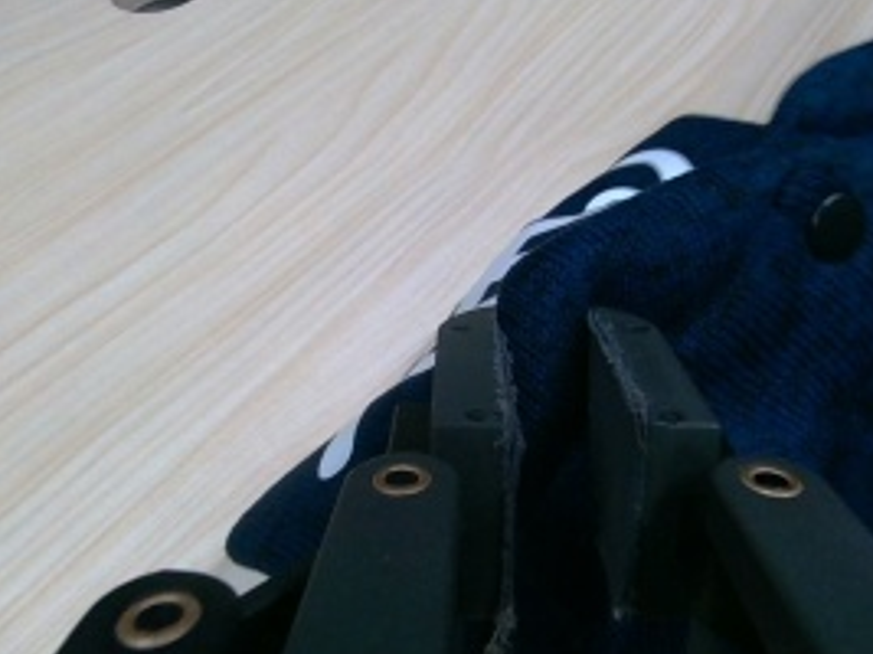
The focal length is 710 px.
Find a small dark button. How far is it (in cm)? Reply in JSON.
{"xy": [838, 217], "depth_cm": 11.2}
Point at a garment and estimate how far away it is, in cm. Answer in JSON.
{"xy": [868, 338], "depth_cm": 11.1}
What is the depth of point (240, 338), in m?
0.236
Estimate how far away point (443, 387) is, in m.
0.083
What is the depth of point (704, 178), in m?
0.109
